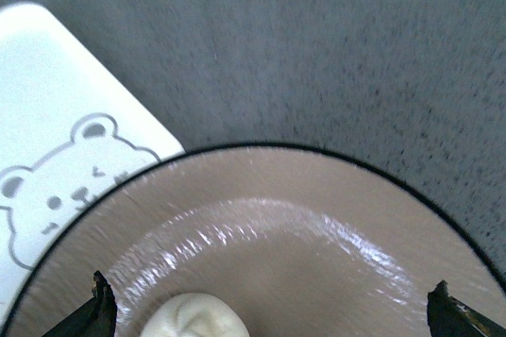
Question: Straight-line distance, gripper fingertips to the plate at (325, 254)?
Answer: Around 90 mm to the plate at (325, 254).

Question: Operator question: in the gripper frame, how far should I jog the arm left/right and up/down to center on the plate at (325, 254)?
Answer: The gripper should go 36 mm right and 36 mm down.

